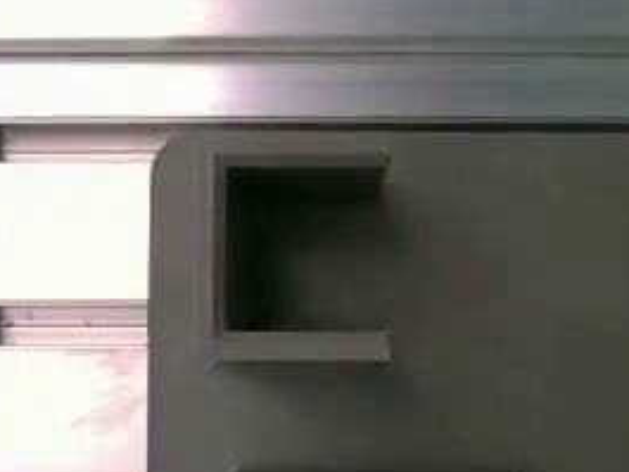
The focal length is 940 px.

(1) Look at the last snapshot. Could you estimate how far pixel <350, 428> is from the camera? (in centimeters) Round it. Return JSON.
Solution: {"answer_cm": 19}
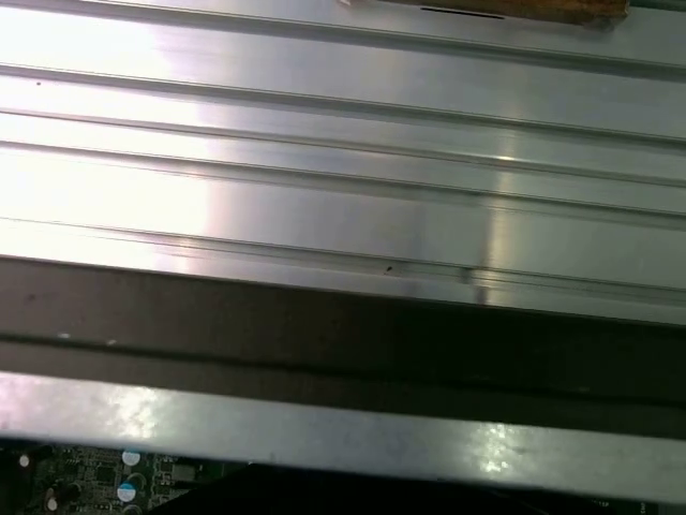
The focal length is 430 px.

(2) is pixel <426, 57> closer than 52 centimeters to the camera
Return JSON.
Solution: {"answer": true}
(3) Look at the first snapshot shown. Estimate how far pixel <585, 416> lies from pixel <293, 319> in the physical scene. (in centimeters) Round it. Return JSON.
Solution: {"answer_cm": 6}
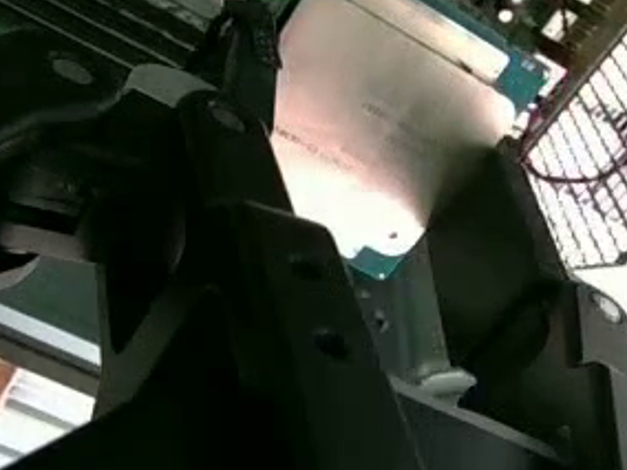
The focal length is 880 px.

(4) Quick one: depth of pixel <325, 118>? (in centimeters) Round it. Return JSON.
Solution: {"answer_cm": 15}
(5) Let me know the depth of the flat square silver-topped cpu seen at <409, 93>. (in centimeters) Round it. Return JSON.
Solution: {"answer_cm": 15}
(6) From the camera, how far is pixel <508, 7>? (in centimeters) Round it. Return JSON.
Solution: {"answer_cm": 34}
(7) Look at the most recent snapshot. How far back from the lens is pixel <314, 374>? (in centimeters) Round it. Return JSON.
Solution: {"answer_cm": 7}
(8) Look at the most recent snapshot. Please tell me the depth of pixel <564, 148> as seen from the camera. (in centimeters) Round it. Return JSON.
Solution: {"answer_cm": 32}
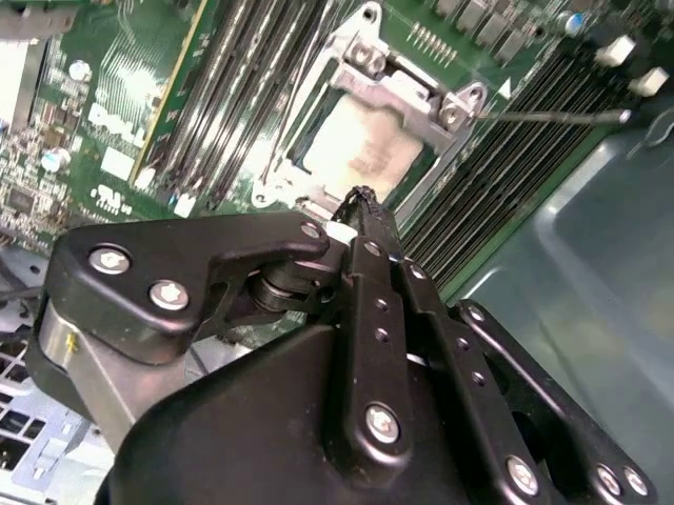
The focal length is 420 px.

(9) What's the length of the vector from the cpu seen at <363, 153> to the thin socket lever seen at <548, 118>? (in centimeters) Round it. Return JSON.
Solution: {"answer_cm": 8}
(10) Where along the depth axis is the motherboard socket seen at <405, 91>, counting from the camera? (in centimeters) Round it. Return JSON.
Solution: {"answer_cm": 18}
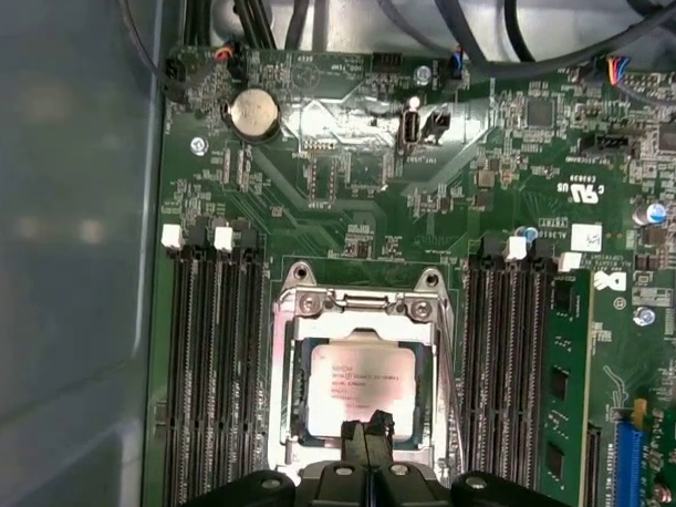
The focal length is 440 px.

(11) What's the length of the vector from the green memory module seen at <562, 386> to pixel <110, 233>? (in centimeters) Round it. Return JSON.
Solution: {"answer_cm": 18}
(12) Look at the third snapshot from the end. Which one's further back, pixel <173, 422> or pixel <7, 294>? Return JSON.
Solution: {"answer": "pixel <7, 294>"}
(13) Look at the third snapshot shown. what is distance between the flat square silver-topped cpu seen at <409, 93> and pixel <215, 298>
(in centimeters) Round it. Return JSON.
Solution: {"answer_cm": 7}
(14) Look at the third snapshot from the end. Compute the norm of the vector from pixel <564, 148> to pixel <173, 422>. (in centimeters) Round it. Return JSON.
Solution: {"answer_cm": 27}
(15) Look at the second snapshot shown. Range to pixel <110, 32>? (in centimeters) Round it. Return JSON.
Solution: {"answer_cm": 23}
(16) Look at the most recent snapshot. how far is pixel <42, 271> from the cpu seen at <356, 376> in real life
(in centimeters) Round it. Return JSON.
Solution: {"answer_cm": 12}
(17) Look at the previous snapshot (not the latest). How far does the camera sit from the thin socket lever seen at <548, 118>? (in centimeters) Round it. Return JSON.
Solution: {"answer_cm": 19}
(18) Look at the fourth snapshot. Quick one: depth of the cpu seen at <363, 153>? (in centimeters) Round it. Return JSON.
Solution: {"answer_cm": 19}
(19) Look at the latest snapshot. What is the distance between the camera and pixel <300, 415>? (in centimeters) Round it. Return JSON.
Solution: {"answer_cm": 18}
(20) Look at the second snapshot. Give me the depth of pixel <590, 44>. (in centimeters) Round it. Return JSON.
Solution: {"answer_cm": 23}
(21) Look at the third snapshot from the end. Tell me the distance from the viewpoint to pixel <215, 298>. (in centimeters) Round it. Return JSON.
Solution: {"answer_cm": 9}
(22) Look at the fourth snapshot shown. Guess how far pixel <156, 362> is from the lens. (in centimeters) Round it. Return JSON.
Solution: {"answer_cm": 7}
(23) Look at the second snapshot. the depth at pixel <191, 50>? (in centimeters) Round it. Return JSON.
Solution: {"answer_cm": 23}
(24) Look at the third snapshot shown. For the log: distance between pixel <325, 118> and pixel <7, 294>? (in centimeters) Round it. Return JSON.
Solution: {"answer_cm": 14}
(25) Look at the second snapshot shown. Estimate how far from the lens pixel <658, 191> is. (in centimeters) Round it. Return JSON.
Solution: {"answer_cm": 24}
